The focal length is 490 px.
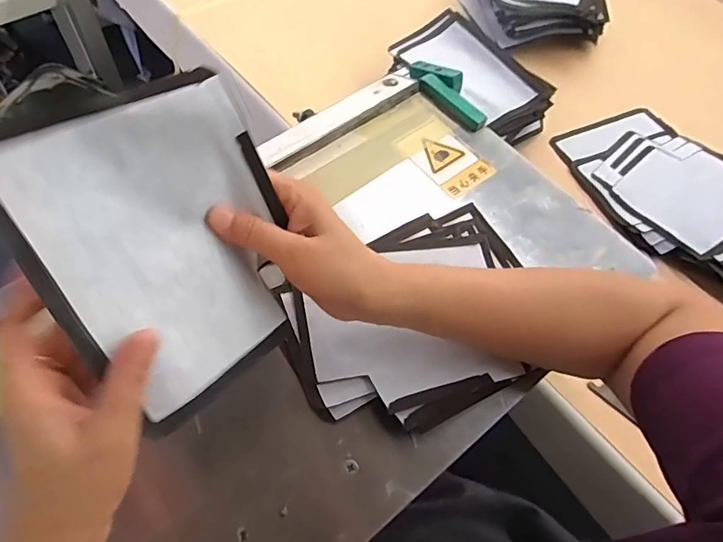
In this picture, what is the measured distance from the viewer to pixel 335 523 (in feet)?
1.043

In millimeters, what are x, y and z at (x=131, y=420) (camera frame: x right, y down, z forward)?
(-119, 77, 241)

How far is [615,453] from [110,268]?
47.6 cm

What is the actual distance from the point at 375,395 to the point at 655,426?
0.573 feet

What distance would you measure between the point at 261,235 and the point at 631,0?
102.3cm

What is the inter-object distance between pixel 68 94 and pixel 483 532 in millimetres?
1072

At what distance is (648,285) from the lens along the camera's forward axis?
34.0 cm

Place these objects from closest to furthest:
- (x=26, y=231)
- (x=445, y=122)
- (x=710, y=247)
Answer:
(x=26, y=231) < (x=445, y=122) < (x=710, y=247)

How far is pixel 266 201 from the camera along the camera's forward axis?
0.297 m

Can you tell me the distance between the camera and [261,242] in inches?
11.19

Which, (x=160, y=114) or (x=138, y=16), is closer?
(x=160, y=114)

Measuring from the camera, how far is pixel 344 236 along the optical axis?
0.984 feet

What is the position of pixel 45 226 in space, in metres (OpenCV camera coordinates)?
(-0.151, -0.021, 0.224)

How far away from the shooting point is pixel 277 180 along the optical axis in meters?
0.298

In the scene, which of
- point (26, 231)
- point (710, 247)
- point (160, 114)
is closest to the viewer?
point (26, 231)

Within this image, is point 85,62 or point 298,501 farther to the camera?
point 85,62

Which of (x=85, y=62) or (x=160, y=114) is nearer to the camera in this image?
(x=160, y=114)

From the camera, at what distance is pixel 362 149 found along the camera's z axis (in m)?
0.484

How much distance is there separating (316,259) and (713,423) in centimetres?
22.9

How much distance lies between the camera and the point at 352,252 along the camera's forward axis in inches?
11.77

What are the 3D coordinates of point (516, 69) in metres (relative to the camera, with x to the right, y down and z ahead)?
(0.198, -0.261, 0.670)

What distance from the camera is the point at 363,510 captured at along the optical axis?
32.4 cm
